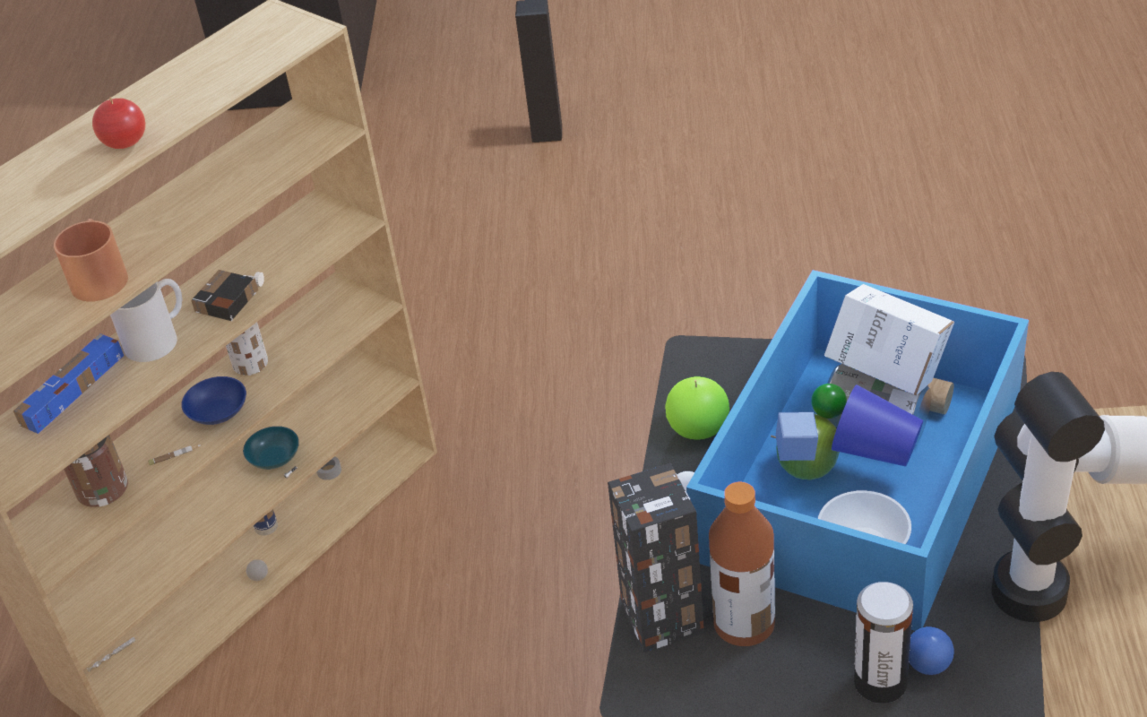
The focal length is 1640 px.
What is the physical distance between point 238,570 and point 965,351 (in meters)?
1.632

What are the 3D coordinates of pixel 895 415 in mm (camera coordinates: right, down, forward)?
(350, 62, 1780)

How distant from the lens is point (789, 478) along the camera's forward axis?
187.9cm

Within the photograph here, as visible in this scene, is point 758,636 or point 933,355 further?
point 933,355

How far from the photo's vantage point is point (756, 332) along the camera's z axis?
11.280 feet

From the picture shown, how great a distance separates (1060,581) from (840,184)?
2187 mm

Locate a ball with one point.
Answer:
[829,401]

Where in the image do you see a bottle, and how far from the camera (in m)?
[742, 569], 1.630 m

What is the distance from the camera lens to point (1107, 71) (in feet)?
13.185

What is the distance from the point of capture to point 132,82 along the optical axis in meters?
4.406

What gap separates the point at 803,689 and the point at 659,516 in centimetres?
24.6

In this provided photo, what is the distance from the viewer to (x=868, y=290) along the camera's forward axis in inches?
73.96

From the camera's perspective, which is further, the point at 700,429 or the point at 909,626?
the point at 700,429

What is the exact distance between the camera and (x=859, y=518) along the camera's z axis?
1.811m

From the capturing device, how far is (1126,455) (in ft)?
5.333

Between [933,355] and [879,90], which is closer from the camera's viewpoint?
[933,355]

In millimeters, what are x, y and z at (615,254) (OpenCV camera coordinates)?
(93, -232, 3671)

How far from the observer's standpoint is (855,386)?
1801mm

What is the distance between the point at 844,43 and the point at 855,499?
262.8 cm
